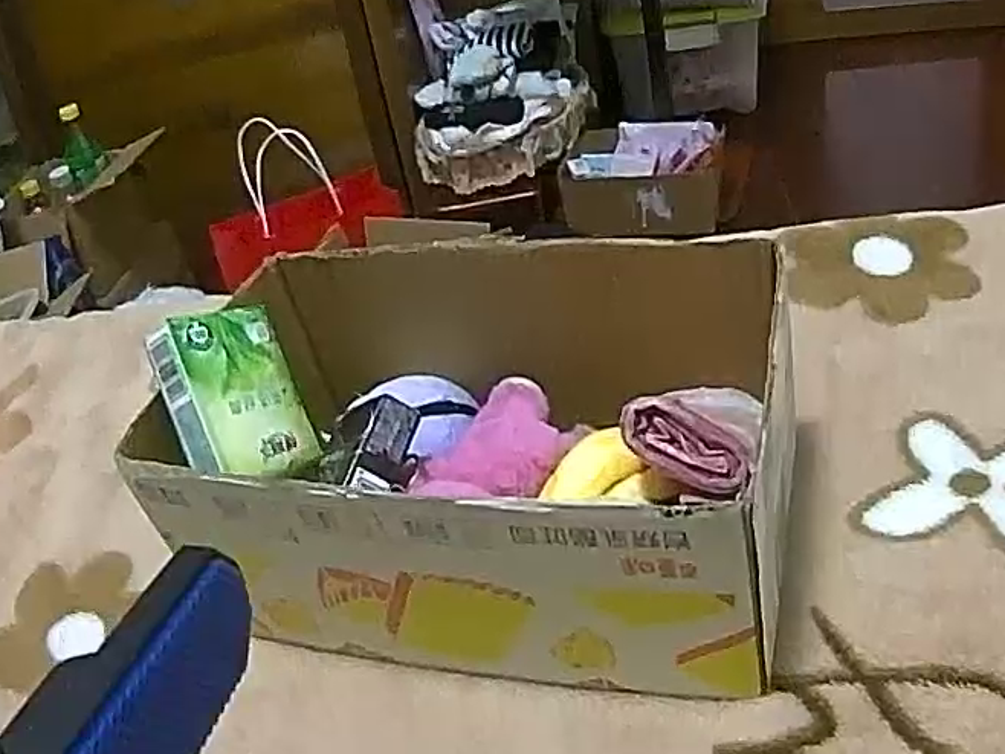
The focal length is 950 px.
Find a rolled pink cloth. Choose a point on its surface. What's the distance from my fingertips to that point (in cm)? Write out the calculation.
Where the fingertips would meet: at (653, 544), depth ≈ 12.9 cm
Rolled pink cloth: at (694, 440), depth ≈ 29.7 cm
Ahead = object depth - fingertip depth = 29.7 - 12.9 = 16.8 cm
Right of the fingertips ≈ 1.4 cm
Down from the fingertips ≈ 1.3 cm
Straight-line distance = √(ahead² + right² + down²) = √(16.8² + 1.4² + 1.3²) = 16.9 cm
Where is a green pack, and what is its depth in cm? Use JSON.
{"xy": [235, 411], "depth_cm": 33.7}
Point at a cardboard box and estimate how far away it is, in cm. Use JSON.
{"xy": [495, 617], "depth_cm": 31.5}
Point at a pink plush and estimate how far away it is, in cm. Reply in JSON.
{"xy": [495, 440], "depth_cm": 36.4}
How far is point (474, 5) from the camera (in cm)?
162.2
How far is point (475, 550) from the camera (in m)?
0.29
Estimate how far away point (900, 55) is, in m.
2.03
